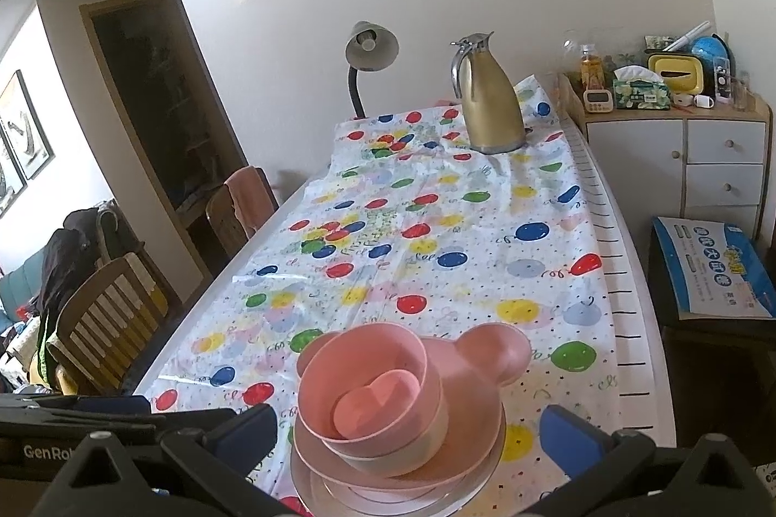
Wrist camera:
the small bowl @ column 356, row 356 width, estimated (cm) = 11.3
measured distance the small bowl @ column 356, row 356 to the plate @ column 474, row 400 (cm) = 11.1
